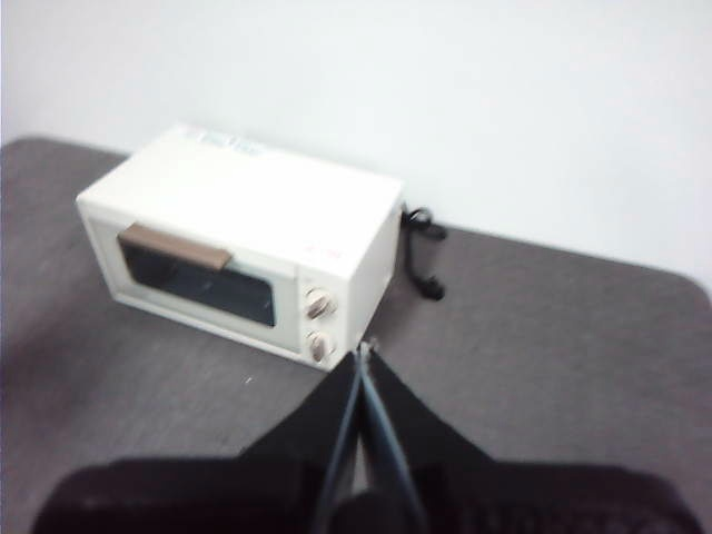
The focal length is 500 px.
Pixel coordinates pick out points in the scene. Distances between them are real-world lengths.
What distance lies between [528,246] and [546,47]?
1.158ft

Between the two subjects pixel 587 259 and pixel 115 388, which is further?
pixel 587 259

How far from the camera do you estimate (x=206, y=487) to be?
0.176 ft

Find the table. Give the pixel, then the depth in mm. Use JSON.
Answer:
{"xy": [556, 333], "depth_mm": 781}

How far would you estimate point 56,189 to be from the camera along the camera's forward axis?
0.948m

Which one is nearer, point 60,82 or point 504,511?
point 504,511

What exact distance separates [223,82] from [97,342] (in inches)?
19.20

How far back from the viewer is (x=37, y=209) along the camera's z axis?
2.950 feet

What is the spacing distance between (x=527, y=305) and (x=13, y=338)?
2.498ft

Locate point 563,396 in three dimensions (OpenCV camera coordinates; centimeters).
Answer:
(27.4, 18.1, 69.5)

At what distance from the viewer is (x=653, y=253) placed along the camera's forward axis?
89.8 centimetres

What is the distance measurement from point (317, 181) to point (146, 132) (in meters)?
0.528

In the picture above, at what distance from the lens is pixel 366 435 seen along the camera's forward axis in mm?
116

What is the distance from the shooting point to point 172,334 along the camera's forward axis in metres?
0.719

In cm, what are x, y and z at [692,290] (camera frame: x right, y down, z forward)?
(57.4, 4.5, 88.3)

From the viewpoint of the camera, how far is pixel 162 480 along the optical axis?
55 mm

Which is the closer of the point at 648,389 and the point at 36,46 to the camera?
the point at 648,389

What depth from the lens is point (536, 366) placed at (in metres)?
0.731
